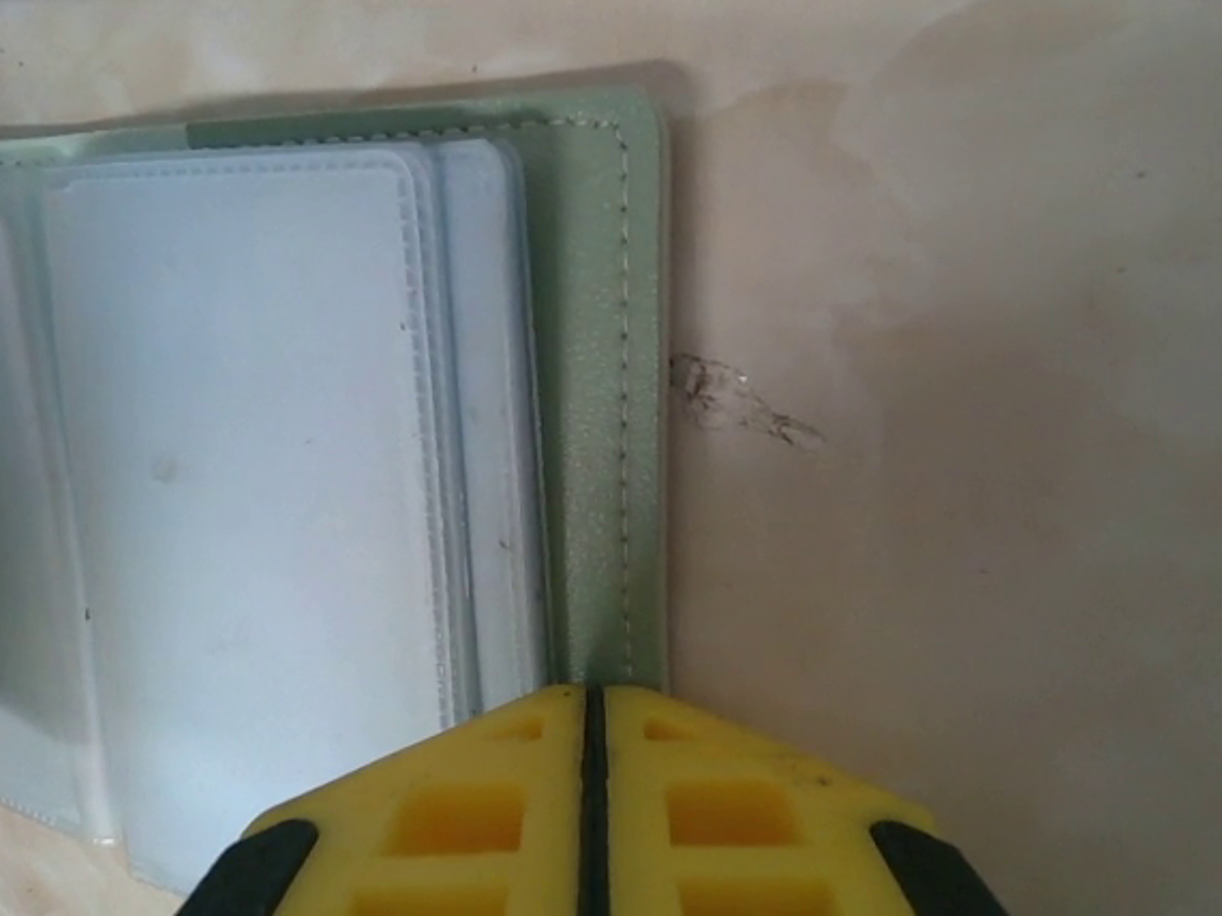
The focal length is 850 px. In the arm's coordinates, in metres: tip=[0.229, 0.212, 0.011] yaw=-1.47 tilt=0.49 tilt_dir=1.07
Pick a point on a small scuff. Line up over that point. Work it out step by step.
Small scuff: pixel (718, 401)
Going straight down, the gripper lands at: (609, 715)
Offset right in the image: about 0.012 m
Offset up in the image: about 0.037 m
Image right, in the arm's axes = (cos(yaw), sin(yaw)) = (cos(-1.47), sin(-1.47)) = (0.101, -0.995)
Image up, in the arm's axes = (-sin(yaw), cos(yaw)) = (0.995, 0.101)
Move = offset right * image right + offset up * image up = 0.012 * (0.101, -0.995) + 0.037 * (0.995, 0.101) = (0.038, -0.008) m
Target = tip + move = (0.229, 0.212) + (0.038, -0.008) = (0.267, 0.204) m
Distance to move = sqrt(0.038^2 + (-0.008)^2) = 0.039 m
Lined up to begin with (within 0.02 m)? 0.039 >= 0.02, so no
